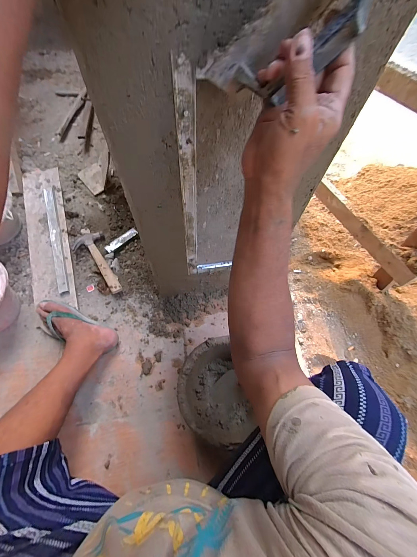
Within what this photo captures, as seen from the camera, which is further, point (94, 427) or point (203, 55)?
point (94, 427)

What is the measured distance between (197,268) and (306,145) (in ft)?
1.746

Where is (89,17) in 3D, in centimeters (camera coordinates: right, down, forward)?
(-12.3, -26.8, 23.9)

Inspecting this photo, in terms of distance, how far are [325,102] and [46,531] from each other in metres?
0.729

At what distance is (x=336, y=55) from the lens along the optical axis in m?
0.223

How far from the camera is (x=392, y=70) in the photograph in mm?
589

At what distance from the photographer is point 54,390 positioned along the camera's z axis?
56.5 cm

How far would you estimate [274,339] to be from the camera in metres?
0.332

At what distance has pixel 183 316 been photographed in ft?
2.677

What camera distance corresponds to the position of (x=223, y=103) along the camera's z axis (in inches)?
13.60

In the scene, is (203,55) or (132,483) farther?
(132,483)

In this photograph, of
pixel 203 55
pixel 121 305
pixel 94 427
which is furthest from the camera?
pixel 121 305

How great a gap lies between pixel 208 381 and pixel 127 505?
37.2cm

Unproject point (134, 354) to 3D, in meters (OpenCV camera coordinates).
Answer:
(-0.240, 0.247, 0.753)

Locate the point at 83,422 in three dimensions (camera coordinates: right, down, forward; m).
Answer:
(-0.356, 0.412, 0.664)

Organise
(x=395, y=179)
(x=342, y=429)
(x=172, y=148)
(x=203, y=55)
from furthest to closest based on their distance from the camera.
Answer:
1. (x=395, y=179)
2. (x=172, y=148)
3. (x=203, y=55)
4. (x=342, y=429)

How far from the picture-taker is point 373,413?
0.302 meters

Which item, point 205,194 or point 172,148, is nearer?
point 172,148

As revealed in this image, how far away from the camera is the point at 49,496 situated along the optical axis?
0.465m

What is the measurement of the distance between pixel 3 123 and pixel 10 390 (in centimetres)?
85.3

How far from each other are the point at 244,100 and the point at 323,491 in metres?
0.477

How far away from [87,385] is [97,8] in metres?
0.799

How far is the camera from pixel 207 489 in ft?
1.221
